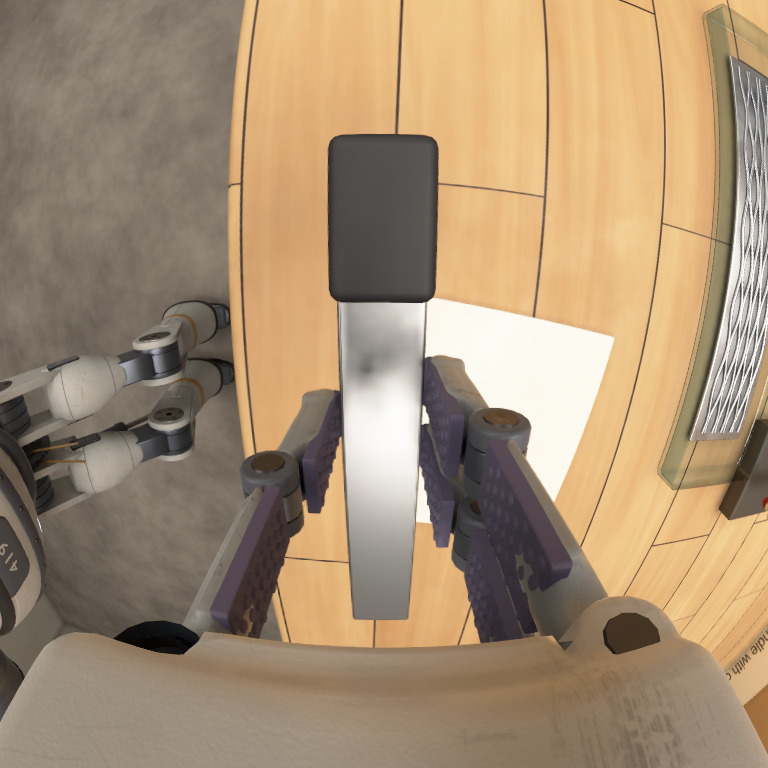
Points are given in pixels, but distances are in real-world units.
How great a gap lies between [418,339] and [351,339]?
0.074 ft

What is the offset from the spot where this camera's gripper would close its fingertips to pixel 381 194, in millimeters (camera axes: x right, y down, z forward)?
(0, -74, -19)

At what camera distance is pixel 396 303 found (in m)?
0.13

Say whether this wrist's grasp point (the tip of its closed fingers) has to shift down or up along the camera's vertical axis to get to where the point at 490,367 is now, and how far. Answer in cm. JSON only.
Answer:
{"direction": "up", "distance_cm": 3.1}

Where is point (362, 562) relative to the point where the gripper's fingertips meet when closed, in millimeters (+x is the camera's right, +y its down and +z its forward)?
(-9, 65, 42)

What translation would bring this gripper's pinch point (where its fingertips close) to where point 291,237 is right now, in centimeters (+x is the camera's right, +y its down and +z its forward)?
(-7.1, -13.1, 16.1)

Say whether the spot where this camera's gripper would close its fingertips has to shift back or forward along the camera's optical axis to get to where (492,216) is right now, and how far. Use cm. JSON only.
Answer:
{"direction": "forward", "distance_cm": 15.4}

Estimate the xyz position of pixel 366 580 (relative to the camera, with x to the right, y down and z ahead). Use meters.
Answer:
(-0.008, 0.094, 0.176)

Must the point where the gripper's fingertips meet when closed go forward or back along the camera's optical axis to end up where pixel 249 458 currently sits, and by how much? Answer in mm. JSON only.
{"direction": "back", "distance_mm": 33}

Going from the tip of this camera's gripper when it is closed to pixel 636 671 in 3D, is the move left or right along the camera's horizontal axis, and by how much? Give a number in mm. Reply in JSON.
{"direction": "right", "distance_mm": 27}

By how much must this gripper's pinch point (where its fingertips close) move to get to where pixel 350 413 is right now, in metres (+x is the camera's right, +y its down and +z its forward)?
(-0.011, -0.007, 0.014)

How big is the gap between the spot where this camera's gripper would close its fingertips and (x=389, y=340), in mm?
32

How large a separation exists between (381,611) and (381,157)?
0.20 meters

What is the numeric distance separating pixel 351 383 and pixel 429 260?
1.97 inches

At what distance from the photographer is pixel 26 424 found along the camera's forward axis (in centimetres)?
46.7

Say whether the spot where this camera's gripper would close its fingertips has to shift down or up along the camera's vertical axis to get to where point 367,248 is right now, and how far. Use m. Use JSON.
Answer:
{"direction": "up", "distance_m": 0.058}

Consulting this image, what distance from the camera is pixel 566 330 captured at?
1.023 feet

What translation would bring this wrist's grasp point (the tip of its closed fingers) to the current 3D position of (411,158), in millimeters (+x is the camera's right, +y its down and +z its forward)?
(9, -85, -23)

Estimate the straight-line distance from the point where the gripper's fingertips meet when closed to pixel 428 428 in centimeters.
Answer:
2.1

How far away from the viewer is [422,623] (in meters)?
0.46
